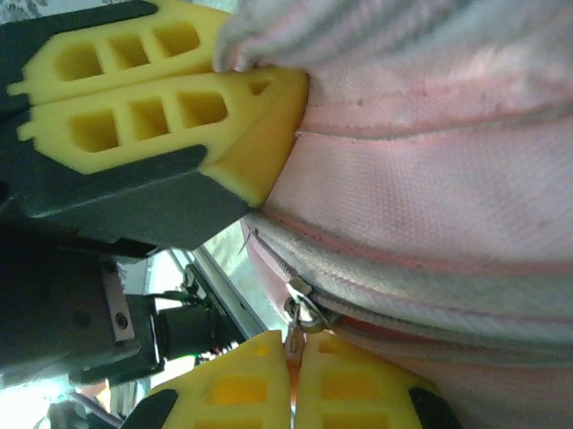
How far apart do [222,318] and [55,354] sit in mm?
351

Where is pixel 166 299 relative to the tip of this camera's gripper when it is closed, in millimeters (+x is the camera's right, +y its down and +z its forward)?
(-158, 72, 369)

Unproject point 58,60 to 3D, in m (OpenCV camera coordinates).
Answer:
(-0.053, -0.037, 0.081)

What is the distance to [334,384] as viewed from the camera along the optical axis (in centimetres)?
6.9

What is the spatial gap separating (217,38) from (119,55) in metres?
0.025

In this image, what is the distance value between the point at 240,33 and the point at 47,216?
0.056 meters

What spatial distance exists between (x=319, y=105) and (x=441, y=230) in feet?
0.147

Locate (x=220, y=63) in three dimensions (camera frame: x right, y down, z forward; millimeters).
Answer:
(-15, -36, 82)

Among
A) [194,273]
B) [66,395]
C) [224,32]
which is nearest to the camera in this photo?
[224,32]

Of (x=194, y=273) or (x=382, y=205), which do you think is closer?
(x=382, y=205)

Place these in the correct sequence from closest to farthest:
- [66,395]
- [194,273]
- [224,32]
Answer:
[224,32] → [66,395] → [194,273]

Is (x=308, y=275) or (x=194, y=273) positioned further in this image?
(x=194, y=273)

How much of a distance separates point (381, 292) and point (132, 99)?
0.068 metres

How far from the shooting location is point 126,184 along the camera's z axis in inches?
2.79

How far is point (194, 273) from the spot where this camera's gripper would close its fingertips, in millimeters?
410

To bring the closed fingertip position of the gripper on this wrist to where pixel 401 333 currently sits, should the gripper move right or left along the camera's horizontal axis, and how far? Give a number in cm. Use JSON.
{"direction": "right", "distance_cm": 2.3}

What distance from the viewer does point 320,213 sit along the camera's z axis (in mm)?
82

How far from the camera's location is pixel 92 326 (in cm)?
9.3

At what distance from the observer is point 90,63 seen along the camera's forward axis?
8.7cm

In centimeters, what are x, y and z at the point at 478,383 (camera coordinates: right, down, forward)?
(3.5, 3.0, 6.3)

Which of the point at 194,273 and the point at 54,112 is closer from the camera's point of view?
the point at 54,112

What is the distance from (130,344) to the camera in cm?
11.1

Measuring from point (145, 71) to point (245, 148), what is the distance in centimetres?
3.0

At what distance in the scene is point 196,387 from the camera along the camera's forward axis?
2.53 inches

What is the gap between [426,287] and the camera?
63 mm

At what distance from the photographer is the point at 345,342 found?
0.271 feet

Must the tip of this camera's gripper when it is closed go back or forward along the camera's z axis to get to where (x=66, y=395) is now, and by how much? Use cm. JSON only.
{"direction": "forward", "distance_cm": 24.1}
